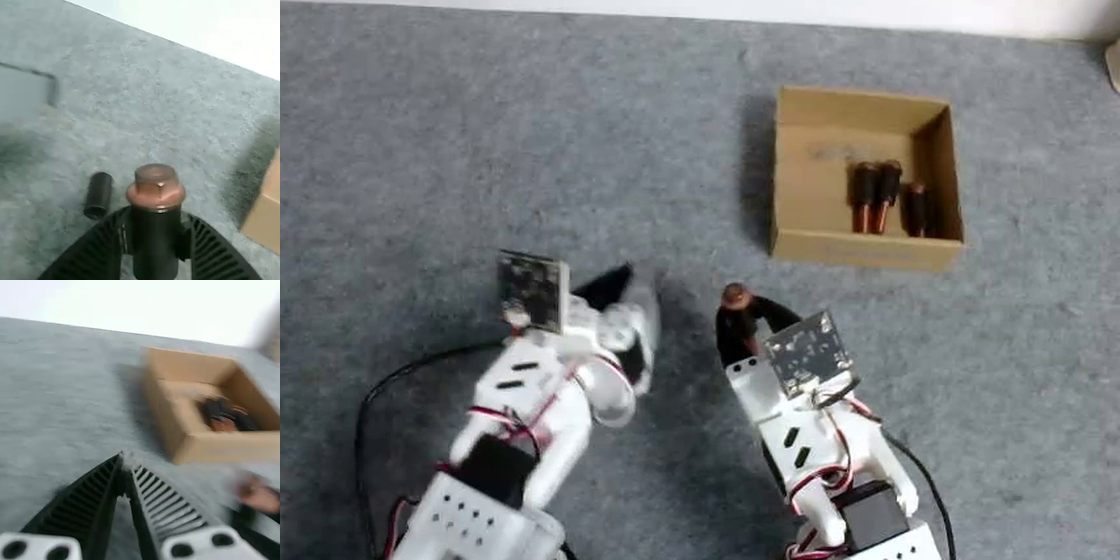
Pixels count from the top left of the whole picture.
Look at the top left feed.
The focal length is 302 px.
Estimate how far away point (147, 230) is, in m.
0.102
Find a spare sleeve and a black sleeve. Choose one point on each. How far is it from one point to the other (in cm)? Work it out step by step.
Spare sleeve: pixel (97, 194), depth ≈ 22.8 cm
Black sleeve: pixel (154, 242), depth ≈ 10.3 cm
Gap in the image plane ≈ 5.0 cm
Depth gap = 22.8 − 10.3 = 12.5 cm
Distance = √(gap in the image plane² + depth gap²) = √(5.0² + 12.5²) = 13.5 cm
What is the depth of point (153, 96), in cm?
35.7
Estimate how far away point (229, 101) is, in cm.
37.7
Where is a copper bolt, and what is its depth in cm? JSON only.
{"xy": [156, 186], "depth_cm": 9.5}
